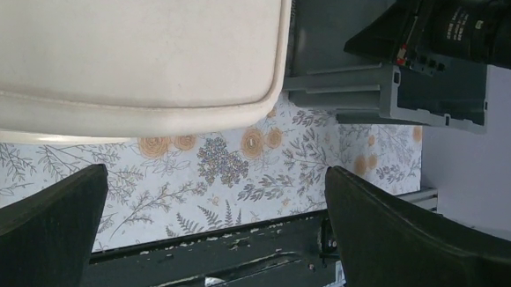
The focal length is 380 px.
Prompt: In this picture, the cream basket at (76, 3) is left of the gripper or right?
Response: left

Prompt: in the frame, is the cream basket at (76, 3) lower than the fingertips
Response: no

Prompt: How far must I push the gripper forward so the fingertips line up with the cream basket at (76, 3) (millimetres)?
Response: 79 millimetres

